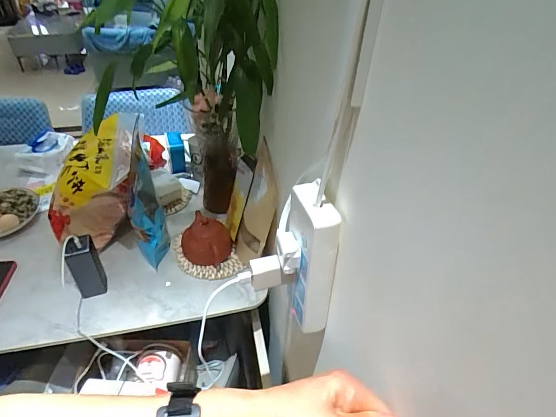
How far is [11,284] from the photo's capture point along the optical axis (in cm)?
75.2

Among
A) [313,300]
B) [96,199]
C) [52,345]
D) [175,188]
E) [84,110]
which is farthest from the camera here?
[84,110]

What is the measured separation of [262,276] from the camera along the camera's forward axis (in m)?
0.45

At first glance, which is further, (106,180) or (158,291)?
(158,291)

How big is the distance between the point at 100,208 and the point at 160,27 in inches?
17.68

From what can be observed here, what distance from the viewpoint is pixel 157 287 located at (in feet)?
2.52

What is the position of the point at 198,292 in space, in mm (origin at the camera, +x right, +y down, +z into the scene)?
(-168, 177, 759)

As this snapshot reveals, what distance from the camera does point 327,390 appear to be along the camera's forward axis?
0.31 metres

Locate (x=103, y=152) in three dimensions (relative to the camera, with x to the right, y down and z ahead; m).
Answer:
(-0.372, -0.120, 0.754)

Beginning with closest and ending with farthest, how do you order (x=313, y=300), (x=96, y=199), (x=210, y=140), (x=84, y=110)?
(x=313, y=300) → (x=96, y=199) → (x=210, y=140) → (x=84, y=110)

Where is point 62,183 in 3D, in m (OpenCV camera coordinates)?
(-0.430, -0.050, 0.702)

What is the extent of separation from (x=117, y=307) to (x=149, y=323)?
85 mm

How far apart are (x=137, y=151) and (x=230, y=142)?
8.15 inches

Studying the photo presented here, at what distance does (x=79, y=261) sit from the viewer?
0.67 metres

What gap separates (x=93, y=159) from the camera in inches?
28.74

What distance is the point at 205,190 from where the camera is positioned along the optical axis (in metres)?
1.01

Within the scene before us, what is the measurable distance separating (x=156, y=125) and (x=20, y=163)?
1.530 feet

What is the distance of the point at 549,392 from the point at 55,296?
87.1cm

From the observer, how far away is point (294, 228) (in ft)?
1.43

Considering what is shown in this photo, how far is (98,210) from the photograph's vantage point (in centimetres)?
76.7

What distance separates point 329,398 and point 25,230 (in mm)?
869

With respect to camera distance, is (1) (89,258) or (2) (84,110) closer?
(1) (89,258)
